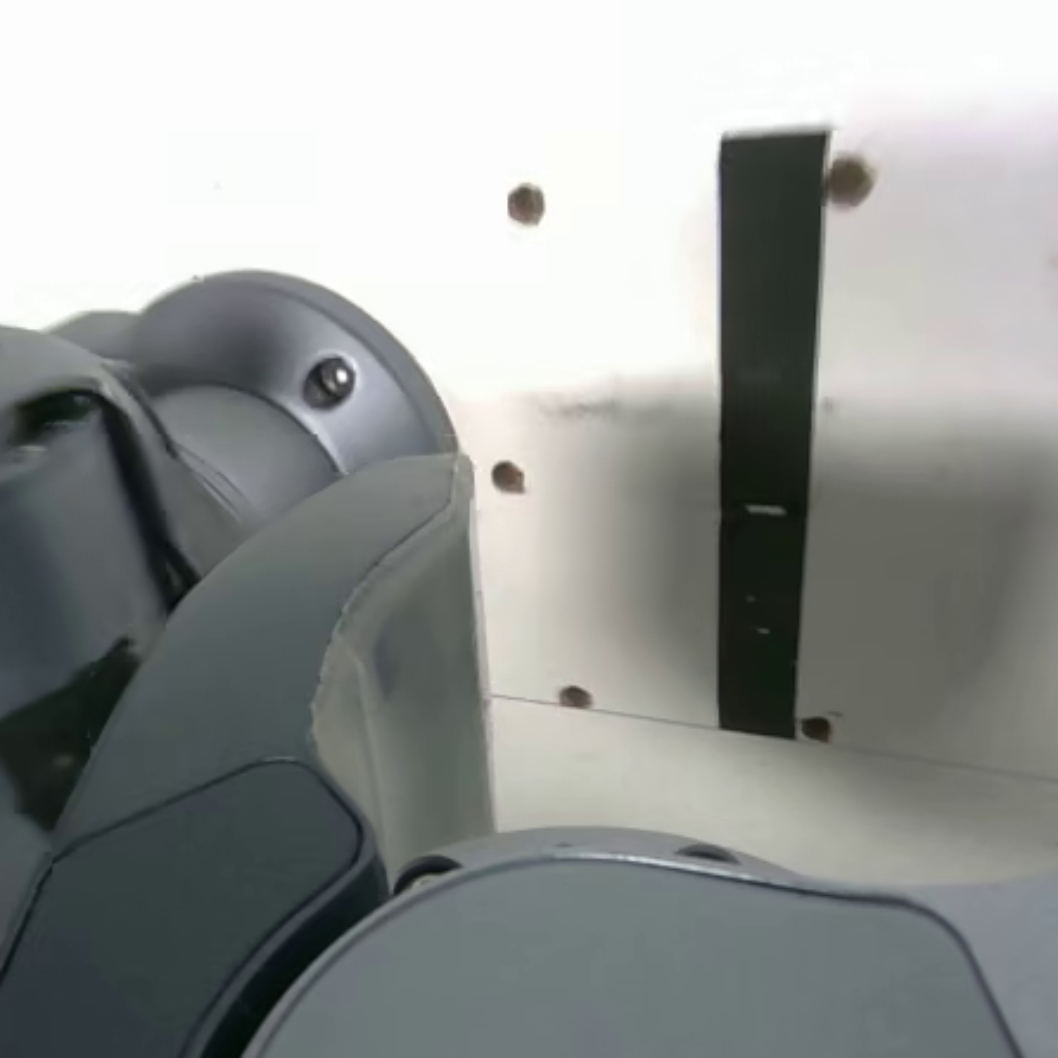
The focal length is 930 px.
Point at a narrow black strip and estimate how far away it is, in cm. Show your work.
Location: (772, 428)
Opposite edges: (720, 432), (813, 433)
Apparent size = √((813 − 720)² + (433 − 432)²) = 93 px
Actual size ≈ 2.0 cm
Depth = focal length × actual size ÷ apparent size = 930 × 2.0 ÷ 93 = 20.0 cm
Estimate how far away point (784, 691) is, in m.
0.238
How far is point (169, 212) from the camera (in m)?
0.230
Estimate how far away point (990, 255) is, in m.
0.172
